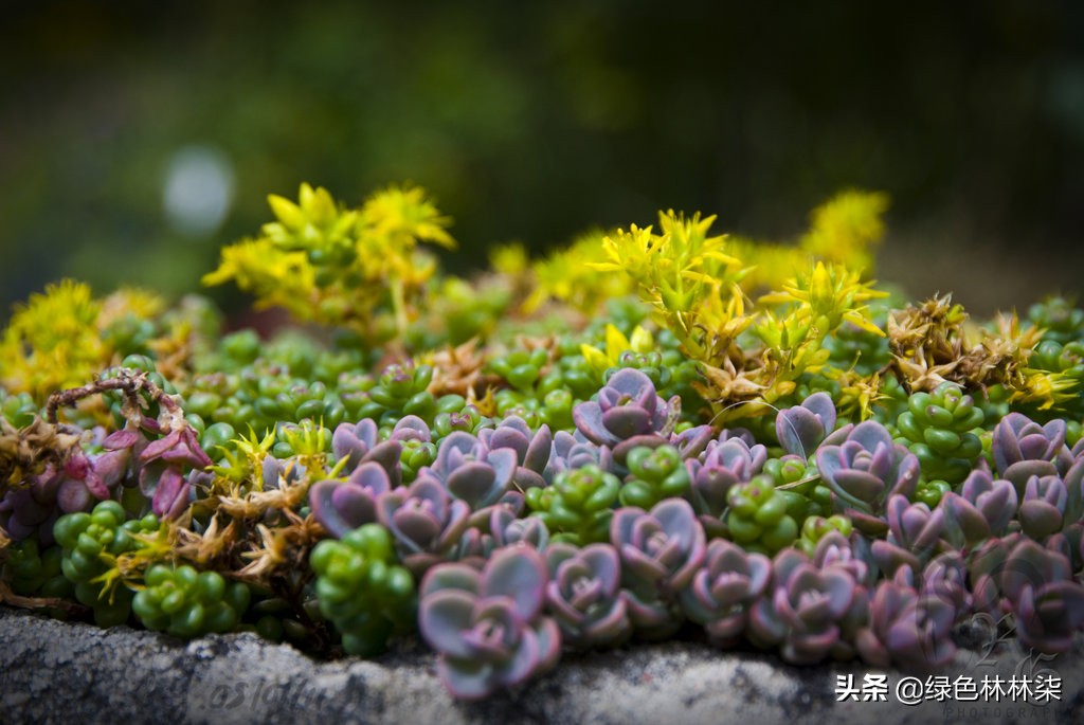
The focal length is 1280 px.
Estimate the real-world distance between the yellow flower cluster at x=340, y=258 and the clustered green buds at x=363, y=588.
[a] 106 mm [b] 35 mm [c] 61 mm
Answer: a
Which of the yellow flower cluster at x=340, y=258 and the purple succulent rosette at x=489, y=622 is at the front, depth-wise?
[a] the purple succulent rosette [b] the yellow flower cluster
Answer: a
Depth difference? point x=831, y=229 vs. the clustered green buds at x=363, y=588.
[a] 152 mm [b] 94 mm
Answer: a
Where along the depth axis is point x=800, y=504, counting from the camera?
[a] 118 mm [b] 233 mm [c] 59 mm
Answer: b
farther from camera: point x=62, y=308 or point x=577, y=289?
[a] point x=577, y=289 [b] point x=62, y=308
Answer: a
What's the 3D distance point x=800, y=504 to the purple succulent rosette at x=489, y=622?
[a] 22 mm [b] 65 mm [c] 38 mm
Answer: b
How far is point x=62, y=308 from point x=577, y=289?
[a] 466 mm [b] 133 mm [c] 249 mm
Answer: b
